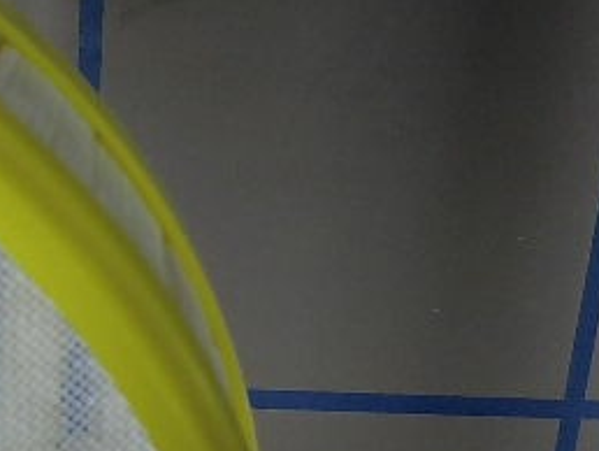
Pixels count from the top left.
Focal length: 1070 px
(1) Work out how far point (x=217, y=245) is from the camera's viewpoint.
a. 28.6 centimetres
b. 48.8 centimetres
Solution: b
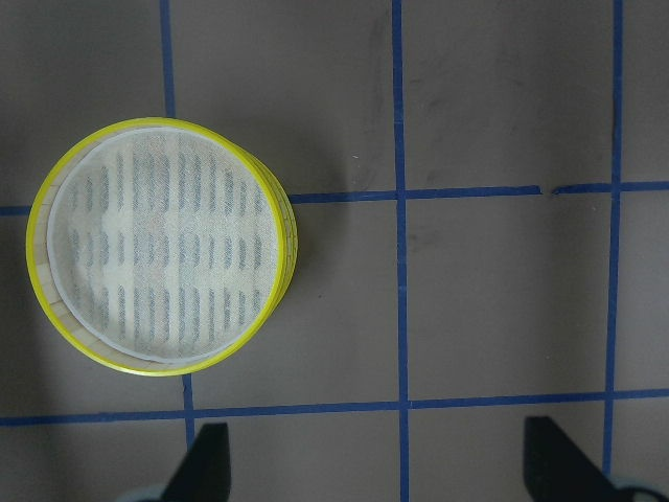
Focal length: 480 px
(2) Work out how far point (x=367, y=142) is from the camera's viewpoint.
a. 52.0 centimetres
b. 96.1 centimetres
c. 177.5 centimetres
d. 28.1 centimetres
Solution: a
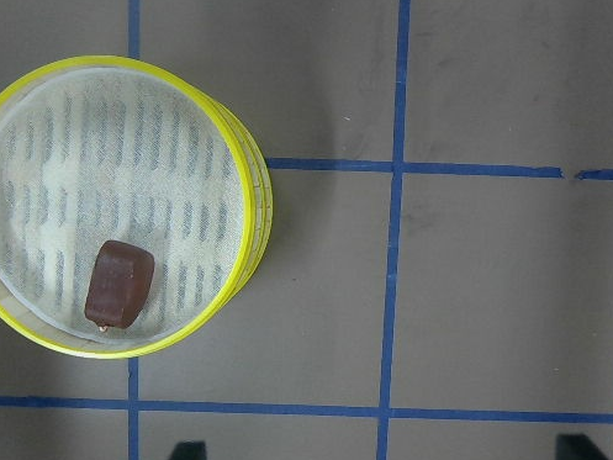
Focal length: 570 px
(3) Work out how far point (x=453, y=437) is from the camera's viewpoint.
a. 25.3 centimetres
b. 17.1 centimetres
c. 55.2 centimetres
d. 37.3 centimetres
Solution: c
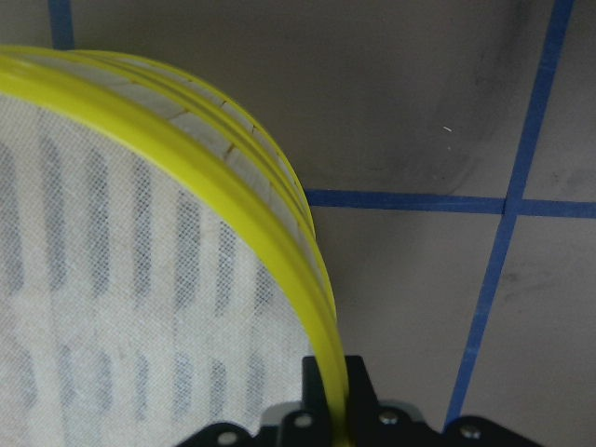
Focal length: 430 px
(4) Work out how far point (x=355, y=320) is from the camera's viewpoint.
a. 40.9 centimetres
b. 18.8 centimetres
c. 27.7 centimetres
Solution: c
